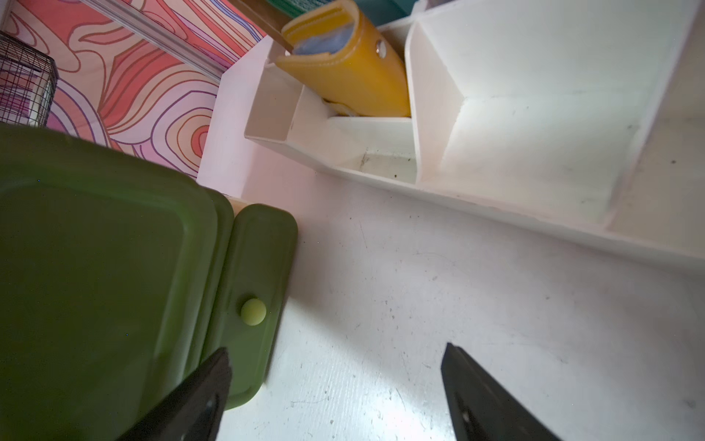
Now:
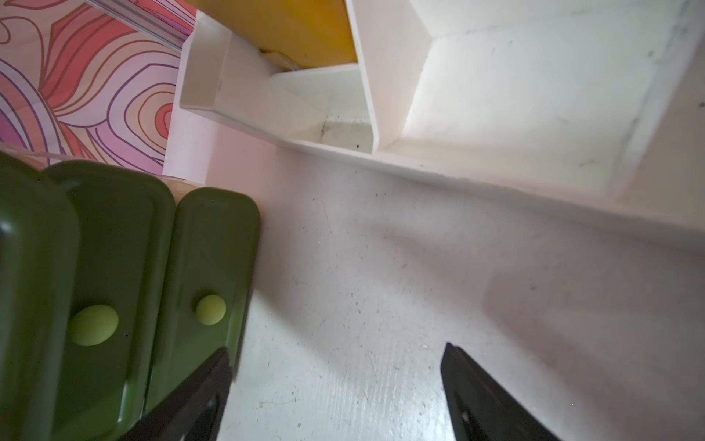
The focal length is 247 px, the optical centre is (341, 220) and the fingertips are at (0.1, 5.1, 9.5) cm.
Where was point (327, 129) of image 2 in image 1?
[367, 160]
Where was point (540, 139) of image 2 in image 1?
[551, 181]
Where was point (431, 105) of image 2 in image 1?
[463, 149]
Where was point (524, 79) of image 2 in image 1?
[537, 135]
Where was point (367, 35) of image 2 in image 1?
[421, 99]
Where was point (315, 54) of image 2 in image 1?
[375, 108]
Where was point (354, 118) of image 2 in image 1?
[393, 152]
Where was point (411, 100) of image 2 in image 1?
[446, 144]
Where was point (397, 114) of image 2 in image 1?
[436, 155]
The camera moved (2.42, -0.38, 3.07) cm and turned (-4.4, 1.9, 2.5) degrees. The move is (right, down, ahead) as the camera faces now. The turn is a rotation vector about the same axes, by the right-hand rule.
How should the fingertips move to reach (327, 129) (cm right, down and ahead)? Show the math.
Match in image 1: (367, 160)
Lens distortion: small
With the camera's turn undone = (367, 160) rotated by (4.4, -1.9, -2.5) degrees = (356, 139)
Parallax in x = 356 - 327 = 29 px
Pixels from centre = 356 - 341 = 15 px
Depth = (focal length * move right - pixels from centre * move ahead) / parallax = (247 * 2.42 - 15 * 3.07) / 29 = (597.74 - 46.05) / 29 = 551.69 / 29 = 19.0 cm
Right of the camera: about -1.1 cm
Down from the camera: about -6.5 cm
Offset = (right, down, depth) - fingertips = (-1.1, -6.5, 19.0) - (0.1, 5.1, 9.5) = (-1.2, -11.6, 9.5) cm
Between the fingers? no
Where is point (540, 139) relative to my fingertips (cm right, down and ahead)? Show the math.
Match in image 1: (551, 181)
Lens distortion: small, but non-square pixels can throw off triangulation
Depth by eye: about 8.8 cm
Right of the camera: about 7.1 cm
Down from the camera: about -2.7 cm
Offset = (right, down, depth) - fingertips = (7.1, -2.7, 8.8) - (0.1, 5.1, 9.5) = (7.0, -7.8, -0.7) cm
Between the fingers? no
